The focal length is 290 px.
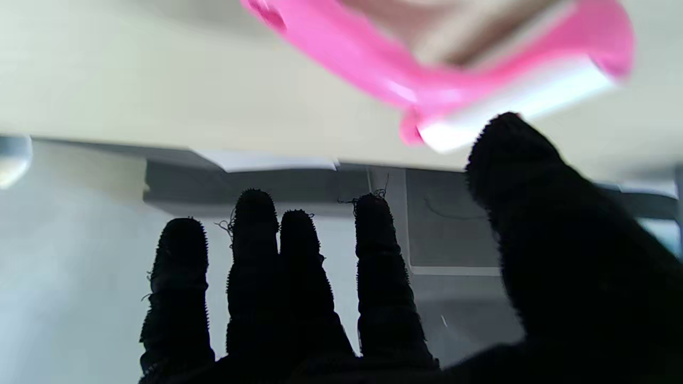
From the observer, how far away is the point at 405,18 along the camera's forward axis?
147 millimetres

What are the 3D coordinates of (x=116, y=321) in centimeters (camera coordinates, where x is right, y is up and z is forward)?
(-29.8, -17.3, 39.7)

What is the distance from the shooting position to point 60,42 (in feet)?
0.557

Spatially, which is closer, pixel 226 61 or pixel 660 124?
pixel 226 61

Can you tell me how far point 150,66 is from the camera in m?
0.192

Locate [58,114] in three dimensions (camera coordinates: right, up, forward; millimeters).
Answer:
(-259, 77, 272)

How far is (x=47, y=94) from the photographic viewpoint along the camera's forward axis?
0.763ft

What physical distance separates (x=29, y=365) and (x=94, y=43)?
16.67 inches

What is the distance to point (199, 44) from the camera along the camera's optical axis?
169 millimetres

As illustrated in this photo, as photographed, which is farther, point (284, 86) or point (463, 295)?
point (463, 295)

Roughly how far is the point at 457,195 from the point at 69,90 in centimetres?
50.5

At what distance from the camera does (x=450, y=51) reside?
16.9 centimetres

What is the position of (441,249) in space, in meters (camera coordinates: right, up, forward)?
(0.173, -0.087, 0.467)

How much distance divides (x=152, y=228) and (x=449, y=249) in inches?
18.16

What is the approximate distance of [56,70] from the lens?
198 millimetres

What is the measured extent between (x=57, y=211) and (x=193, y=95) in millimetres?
314

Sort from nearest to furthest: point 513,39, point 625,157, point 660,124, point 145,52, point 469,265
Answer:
point 513,39, point 145,52, point 660,124, point 625,157, point 469,265

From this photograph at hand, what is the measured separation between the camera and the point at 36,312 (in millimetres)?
359

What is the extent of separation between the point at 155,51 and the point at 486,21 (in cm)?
18.9

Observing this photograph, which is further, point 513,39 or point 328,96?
point 328,96

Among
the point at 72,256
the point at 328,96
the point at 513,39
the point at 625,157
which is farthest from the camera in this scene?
the point at 72,256

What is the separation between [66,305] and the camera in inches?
14.73

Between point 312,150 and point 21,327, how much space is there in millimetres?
421
